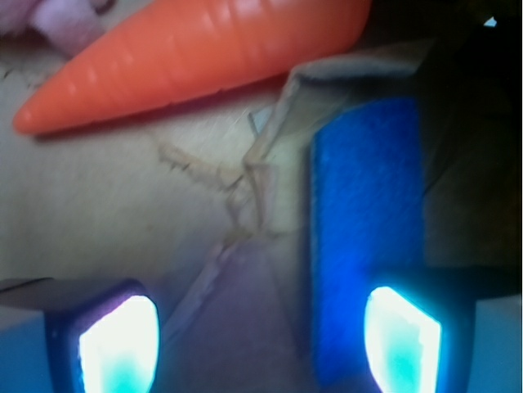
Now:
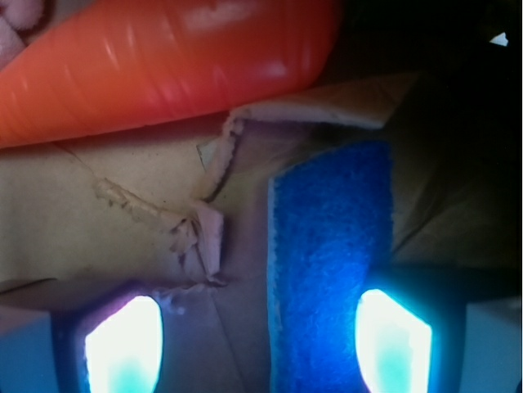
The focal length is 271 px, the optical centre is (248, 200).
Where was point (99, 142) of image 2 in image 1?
[162, 111]
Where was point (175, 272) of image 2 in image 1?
[231, 226]
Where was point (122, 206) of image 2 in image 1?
[183, 168]
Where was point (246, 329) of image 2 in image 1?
[294, 277]
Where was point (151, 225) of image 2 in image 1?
[210, 184]
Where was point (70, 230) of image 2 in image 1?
[134, 191]
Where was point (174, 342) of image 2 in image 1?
[230, 292]
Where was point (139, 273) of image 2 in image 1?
[198, 228]
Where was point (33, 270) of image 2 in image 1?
[96, 231]
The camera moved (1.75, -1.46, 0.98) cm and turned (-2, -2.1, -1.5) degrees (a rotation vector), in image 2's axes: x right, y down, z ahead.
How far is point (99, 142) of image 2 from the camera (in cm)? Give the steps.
Match in image 1: (162, 111)
Lens distortion: small
Corrected for the turn = (162, 111) rotated by (2, 2.1, 1.5) degrees = (174, 99)
Disparity in x = 174 - 99 = 75 px
Pixels from centre = 174 - 248 = -74 px
Depth = (focal length * move right - pixels from centre * move ahead) / disparity = (271 * 1.75 - (-74) * 0.98) / 75 = (474.25 - (-72.52)) / 75 = 546.77 / 75 = 7.3 cm
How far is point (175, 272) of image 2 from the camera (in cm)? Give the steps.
Match in image 1: (231, 226)
Lens distortion: small
Corrected for the turn = (231, 226) rotated by (2, 2.1, 1.5) degrees = (240, 216)
Disparity in x = 240 - 175 = 65 px
Pixels from centre = 240 - 248 = -8 px
Depth = (focal length * move right - pixels from centre * move ahead) / disparity = (271 * 1.75 - (-8) * 0.98) / 65 = (474.25 - (-7.84)) / 65 = 482.09 / 65 = 7.4 cm
